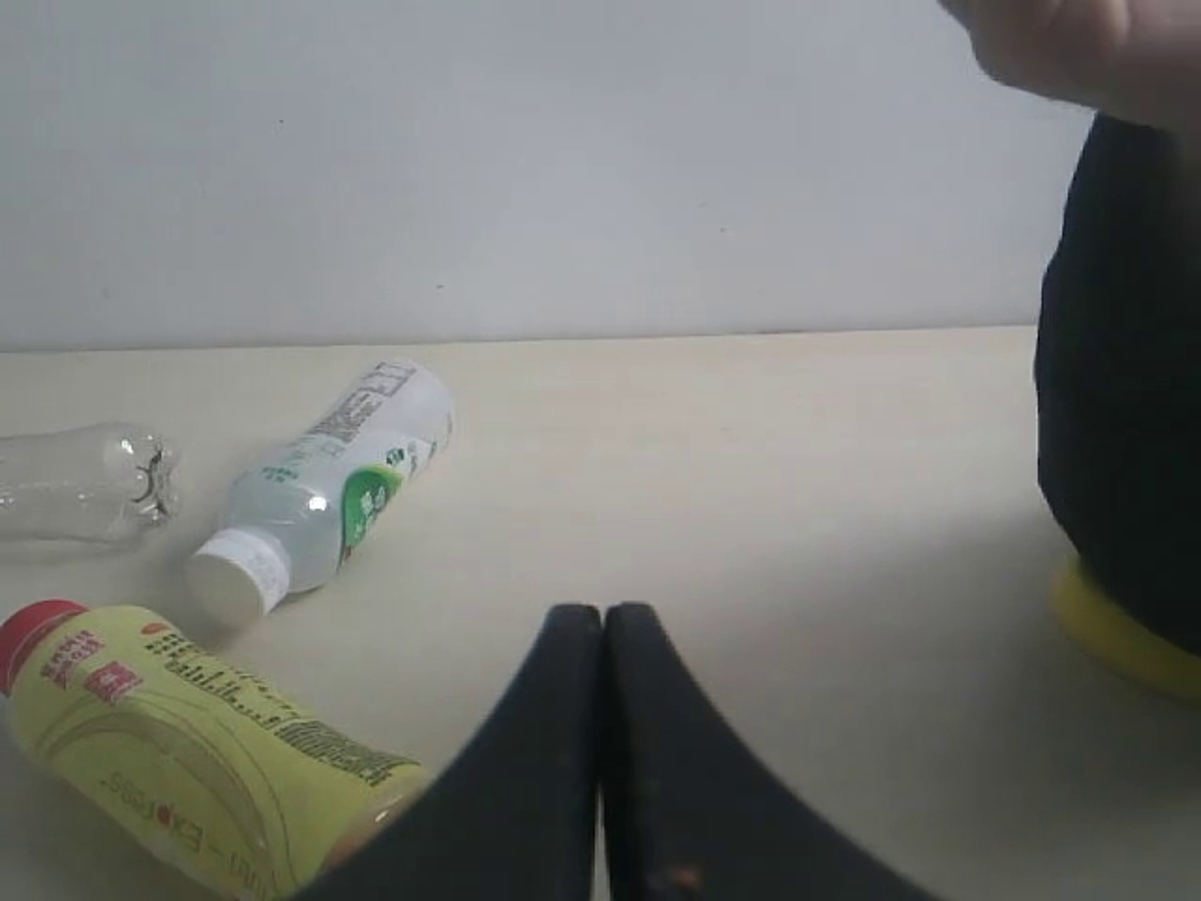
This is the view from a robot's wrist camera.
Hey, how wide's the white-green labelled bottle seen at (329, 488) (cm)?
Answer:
6.0 cm.
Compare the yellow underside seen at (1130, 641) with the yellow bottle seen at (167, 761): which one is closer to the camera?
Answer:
The yellow bottle.
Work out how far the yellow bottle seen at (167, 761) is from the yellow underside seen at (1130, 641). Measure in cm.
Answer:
36.6 cm.
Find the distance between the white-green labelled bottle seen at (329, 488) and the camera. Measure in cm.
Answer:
43.7 cm.
